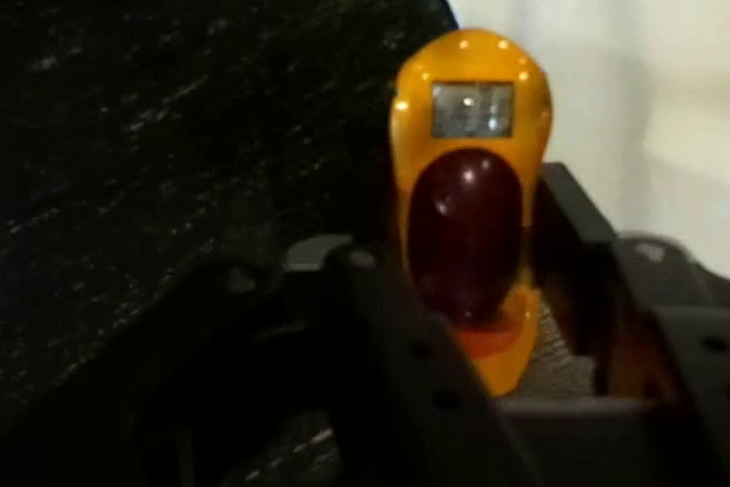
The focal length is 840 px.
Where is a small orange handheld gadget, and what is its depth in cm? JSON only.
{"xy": [472, 96], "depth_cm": 15.4}
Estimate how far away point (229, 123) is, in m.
0.194
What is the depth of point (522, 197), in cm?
15.7
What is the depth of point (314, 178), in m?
0.197
